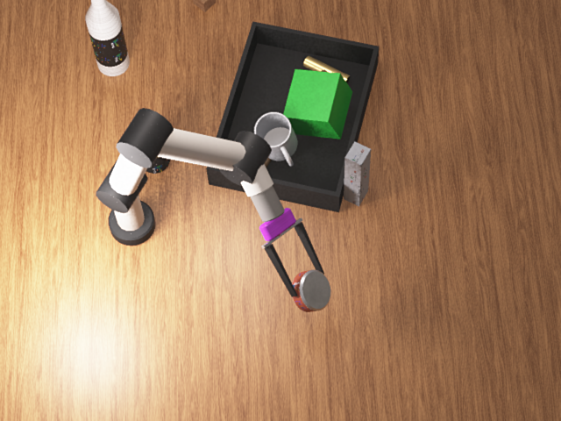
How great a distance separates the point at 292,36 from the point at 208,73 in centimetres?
21.6

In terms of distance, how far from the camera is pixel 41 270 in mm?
2946

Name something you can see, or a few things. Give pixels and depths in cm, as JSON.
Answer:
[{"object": "mug", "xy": [277, 136], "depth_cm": 303.3}]

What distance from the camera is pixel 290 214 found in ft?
9.064

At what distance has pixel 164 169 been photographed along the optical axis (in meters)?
3.042

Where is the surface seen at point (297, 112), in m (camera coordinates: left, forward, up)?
(-0.037, 2.961, 0.214)

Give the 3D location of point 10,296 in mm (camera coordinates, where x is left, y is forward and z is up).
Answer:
(582, 2920, -187)

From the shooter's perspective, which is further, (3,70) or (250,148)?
(3,70)

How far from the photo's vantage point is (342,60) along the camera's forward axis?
3.167 m

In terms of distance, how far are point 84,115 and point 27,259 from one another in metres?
0.378

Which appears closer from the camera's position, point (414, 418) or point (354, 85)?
point (414, 418)

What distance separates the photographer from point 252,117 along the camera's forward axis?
3103 millimetres

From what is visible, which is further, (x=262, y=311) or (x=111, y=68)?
(x=111, y=68)

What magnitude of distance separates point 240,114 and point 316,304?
1.847ft

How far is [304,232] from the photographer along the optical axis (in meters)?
2.783

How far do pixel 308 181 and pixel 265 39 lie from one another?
1.251 ft

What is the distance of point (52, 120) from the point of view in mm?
3118

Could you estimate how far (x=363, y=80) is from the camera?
3142 millimetres
